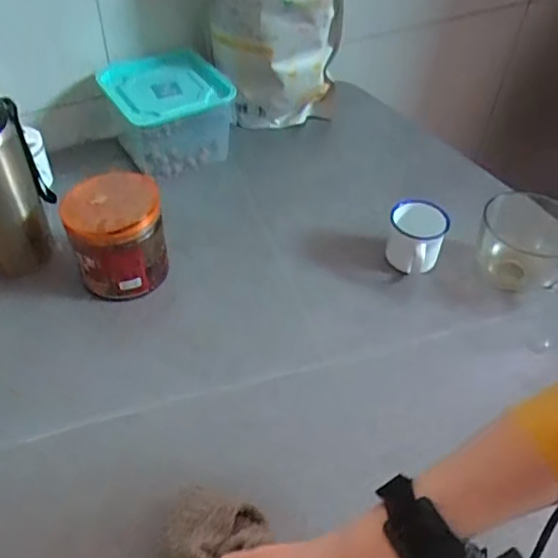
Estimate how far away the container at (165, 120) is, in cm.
75.8
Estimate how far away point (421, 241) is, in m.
0.610
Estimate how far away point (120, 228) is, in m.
0.560
